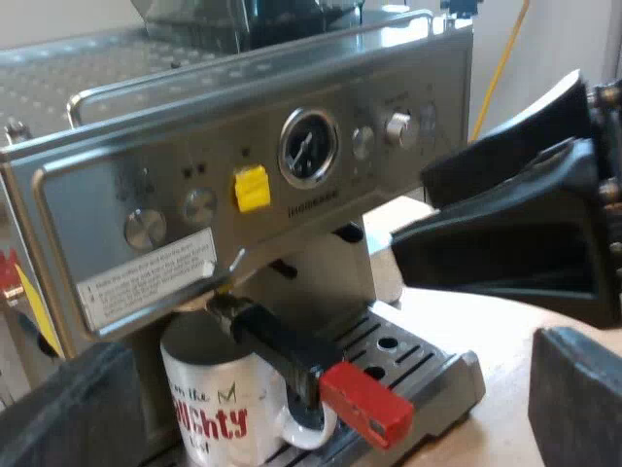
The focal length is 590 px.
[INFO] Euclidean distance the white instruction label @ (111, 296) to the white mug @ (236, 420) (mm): 165
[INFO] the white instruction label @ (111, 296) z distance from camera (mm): 271
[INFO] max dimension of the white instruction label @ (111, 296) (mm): 69
